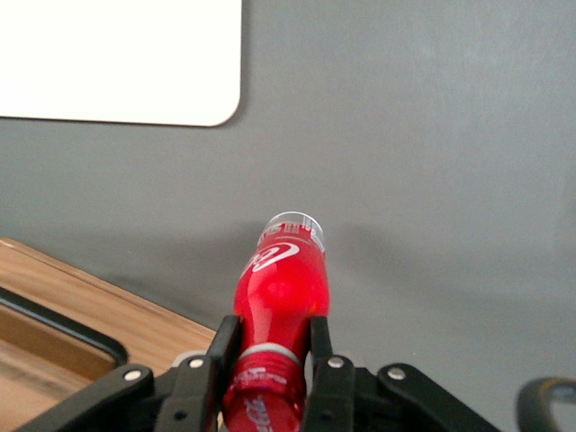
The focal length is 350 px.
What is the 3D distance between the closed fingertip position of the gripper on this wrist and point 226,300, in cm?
29.2

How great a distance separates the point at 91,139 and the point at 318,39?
10.99 inches

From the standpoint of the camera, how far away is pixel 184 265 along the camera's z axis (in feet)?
1.398

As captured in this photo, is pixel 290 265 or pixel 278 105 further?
pixel 278 105

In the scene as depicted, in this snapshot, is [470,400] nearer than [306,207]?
No

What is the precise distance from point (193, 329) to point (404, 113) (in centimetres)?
35.2

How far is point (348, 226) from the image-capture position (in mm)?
399

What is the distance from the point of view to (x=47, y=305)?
1.248 ft

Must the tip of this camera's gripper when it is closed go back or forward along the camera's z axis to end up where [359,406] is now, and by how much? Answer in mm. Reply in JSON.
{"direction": "back", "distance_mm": 75}

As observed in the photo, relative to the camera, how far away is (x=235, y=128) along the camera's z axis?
1.258 ft

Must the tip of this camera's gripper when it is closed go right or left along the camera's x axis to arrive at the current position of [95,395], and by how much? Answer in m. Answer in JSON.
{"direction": "left", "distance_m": 0.043}

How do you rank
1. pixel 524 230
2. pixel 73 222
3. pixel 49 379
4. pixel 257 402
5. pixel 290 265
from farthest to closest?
pixel 73 222
pixel 524 230
pixel 49 379
pixel 290 265
pixel 257 402

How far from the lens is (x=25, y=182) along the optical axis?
16.37 inches

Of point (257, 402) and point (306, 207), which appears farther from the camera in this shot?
point (306, 207)

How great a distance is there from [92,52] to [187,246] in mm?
237

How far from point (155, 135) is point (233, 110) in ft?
0.315

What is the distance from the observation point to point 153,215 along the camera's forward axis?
0.414 meters

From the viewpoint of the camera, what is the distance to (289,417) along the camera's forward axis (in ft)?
0.372

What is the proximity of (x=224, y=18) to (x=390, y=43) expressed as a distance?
17.3 cm

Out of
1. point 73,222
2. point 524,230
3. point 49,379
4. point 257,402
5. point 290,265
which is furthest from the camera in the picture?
point 73,222

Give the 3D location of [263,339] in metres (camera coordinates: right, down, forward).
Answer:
(-0.011, 0.047, 0.133)

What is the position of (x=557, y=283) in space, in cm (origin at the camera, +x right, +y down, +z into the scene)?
(30.6, 7.7, 39.5)

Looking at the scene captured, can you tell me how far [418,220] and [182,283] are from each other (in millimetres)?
295

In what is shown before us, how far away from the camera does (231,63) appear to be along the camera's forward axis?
1.197ft

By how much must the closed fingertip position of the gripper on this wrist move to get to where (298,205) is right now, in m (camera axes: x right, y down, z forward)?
(0.017, -0.066, 0.243)

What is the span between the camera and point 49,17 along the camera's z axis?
367 millimetres

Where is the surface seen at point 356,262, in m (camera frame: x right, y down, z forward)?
(0.076, 0.054, 0.408)
